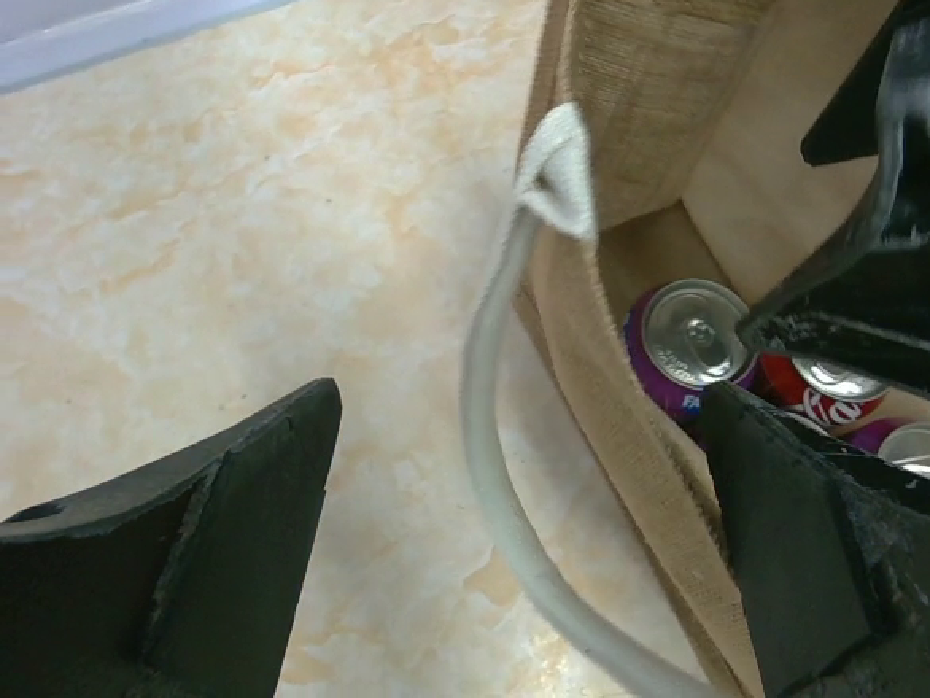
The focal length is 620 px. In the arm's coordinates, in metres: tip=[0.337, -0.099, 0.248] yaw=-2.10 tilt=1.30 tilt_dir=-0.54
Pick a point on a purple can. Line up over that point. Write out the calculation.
Purple can: pixel (684, 344)
Going straight down, the gripper lands at: (522, 514)
Error right in the image ~ 0.074 m
Error up in the image ~ 0.060 m
Image right, in the arm's axes = (cos(yaw), sin(yaw)) = (cos(-2.10), sin(-2.10)) = (-0.505, -0.863)
Image up, in the arm's axes = (-sin(yaw), cos(yaw)) = (0.863, -0.505)
Move = error right * image right + error up * image up = 0.074 * (-0.505, -0.863) + 0.060 * (0.863, -0.505) = (0.014, -0.094) m
Target = tip + move = (0.337, -0.099) + (0.014, -0.094) = (0.351, -0.193) m
Length of the move = sqrt(0.014**2 + (-0.094)**2) = 0.095 m
Lined up before moving (within 0.02 m)? 0.095 >= 0.02, so no
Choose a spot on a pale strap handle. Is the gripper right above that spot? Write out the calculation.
Pale strap handle: pixel (638, 666)
Going straight down, the gripper lands at: (522, 514)
Error right in the image ~ 0.062 m
Error up in the image ~ -0.078 m
Image right, in the arm's axes = (cos(yaw), sin(yaw)) = (cos(-2.10), sin(-2.10)) = (-0.505, -0.863)
Image up, in the arm's axes = (-sin(yaw), cos(yaw)) = (0.863, -0.505)
Move = error right * image right + error up * image up = 0.062 * (-0.505, -0.863) + (-0.078) * (0.863, -0.505) = (-0.099, -0.014) m
Target = tip + move = (0.337, -0.099) + (-0.099, -0.014) = (0.238, -0.113) m
Length of the move = sqrt((-0.099)**2 + (-0.014)**2) = 0.100 m
Lined up (within 0.02 m)? 0.100 >= 0.02, so no
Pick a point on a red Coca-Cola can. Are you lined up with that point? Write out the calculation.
Red Coca-Cola can: pixel (829, 395)
Going straight down, the gripper lands at: (522, 514)
Error right in the image ~ 0.136 m
Error up in the image ~ 0.038 m
Image right, in the arm's axes = (cos(yaw), sin(yaw)) = (cos(-2.10), sin(-2.10)) = (-0.505, -0.863)
Image up, in the arm's axes = (-sin(yaw), cos(yaw)) = (0.863, -0.505)
Move = error right * image right + error up * image up = 0.136 * (-0.505, -0.863) + 0.038 * (0.863, -0.505) = (-0.036, -0.137) m
Target = tip + move = (0.337, -0.099) + (-0.036, -0.137) = (0.301, -0.236) m
Length of the move = sqrt((-0.036)**2 + (-0.137)**2) = 0.142 m
Lined up (within 0.02 m)? 0.142 >= 0.02, so no
